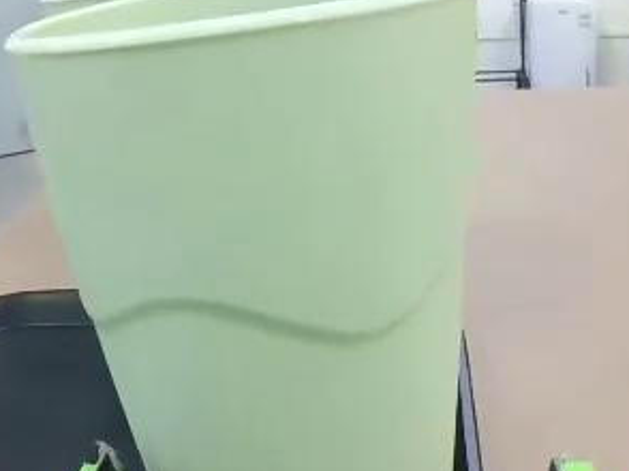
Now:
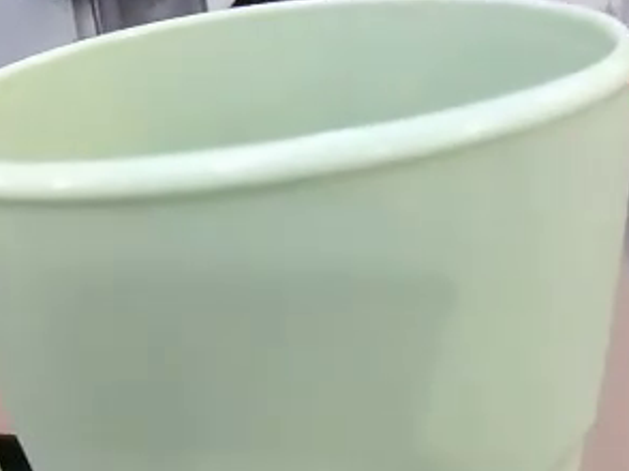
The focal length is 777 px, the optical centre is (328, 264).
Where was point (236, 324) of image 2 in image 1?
out of view
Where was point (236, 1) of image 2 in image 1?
hidden
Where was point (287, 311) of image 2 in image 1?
out of view
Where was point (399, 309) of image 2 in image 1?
out of view
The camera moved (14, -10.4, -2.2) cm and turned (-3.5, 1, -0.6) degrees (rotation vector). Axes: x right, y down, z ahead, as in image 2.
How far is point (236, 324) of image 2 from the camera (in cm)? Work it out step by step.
In image 1: out of view, so can't triangulate
Depth ~ 6.1 cm
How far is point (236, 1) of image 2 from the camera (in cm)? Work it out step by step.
In image 1: hidden, so can't triangulate
Depth ~ 373.9 cm
